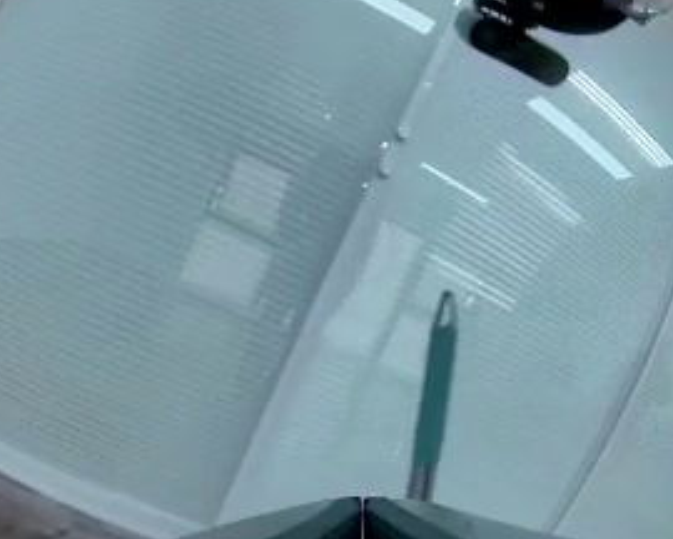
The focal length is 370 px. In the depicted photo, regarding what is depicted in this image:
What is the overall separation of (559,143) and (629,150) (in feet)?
0.931

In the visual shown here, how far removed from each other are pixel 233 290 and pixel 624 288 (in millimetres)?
1108

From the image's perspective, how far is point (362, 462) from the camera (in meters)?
0.872

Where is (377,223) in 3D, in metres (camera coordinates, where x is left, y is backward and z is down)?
(-0.091, -0.840, -0.104)

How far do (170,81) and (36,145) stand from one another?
33.2 centimetres

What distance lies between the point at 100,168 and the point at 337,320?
61.5cm

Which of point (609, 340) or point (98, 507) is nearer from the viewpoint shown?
point (98, 507)

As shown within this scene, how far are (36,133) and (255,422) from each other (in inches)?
32.50

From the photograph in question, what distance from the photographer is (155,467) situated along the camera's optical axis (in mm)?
787

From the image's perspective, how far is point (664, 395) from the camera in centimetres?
103.1

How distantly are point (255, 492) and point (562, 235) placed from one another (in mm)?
1047

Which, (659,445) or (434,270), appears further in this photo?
(659,445)

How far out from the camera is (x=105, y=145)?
29.10 inches

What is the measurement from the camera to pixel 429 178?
0.852 m

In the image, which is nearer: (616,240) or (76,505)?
(76,505)

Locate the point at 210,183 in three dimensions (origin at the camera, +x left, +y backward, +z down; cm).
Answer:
(26.4, -77.9, -18.4)

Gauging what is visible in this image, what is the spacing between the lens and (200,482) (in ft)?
2.647

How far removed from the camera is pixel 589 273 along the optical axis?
0.942m

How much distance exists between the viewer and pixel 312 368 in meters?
0.836

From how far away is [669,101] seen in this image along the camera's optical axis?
95.9cm

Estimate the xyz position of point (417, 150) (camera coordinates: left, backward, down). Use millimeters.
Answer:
(-182, -844, -274)
